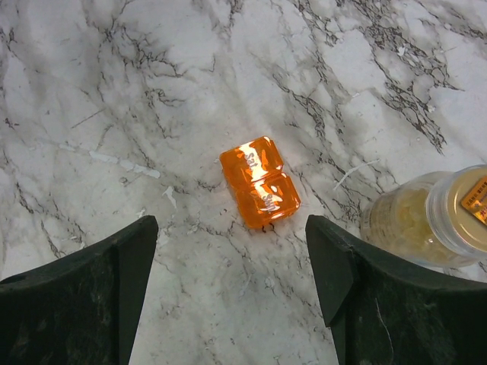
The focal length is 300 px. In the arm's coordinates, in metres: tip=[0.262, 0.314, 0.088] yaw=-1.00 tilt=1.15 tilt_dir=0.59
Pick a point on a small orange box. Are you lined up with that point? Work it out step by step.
Small orange box: at (266, 193)
Spot straight below the gripper: (239, 234)
Offset right in the picture ≈ 0.021 m
Offset up in the picture ≈ 0.025 m
Picture right, in the arm's axes = (cos(yaw), sin(yaw)) = (cos(-1.00), sin(-1.00)) = (0.540, -0.841)
Picture up, in the arm's axes = (-sin(yaw), cos(yaw)) = (0.841, 0.540)
Move = offset right × picture right + offset up × picture up = 0.021 × (0.540, -0.841) + 0.025 × (0.841, 0.540) = (0.032, -0.004) m
Goal = tip + move = (0.262, 0.314) + (0.032, -0.004) = (0.294, 0.310) m
Distance to move = √(0.032² + (-0.004)²) = 0.032 m
Lined up (within 0.02 m)? 0.032 ≥ 0.02, so no
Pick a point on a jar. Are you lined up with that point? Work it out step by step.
Jar: at (430, 222)
Spot straight below the gripper: (239, 234)
Offset right in the picture ≈ 0.093 m
Offset up in the picture ≈ -0.004 m
Picture right, in the arm's axes = (cos(yaw), sin(yaw)) = (cos(-1.00), sin(-1.00)) = (0.540, -0.841)
Picture up, in the arm's axes = (-sin(yaw), cos(yaw)) = (0.841, 0.540)
Move = offset right × picture right + offset up × picture up = 0.093 × (0.540, -0.841) + (-0.004) × (0.841, 0.540) = (0.047, -0.080) m
Goal = tip + move = (0.262, 0.314) + (0.047, -0.080) = (0.309, 0.234) m
Distance to move = √(0.047² + (-0.080)²) = 0.093 m
Lined up (within 0.02 m)? 0.093 ≥ 0.02, so no
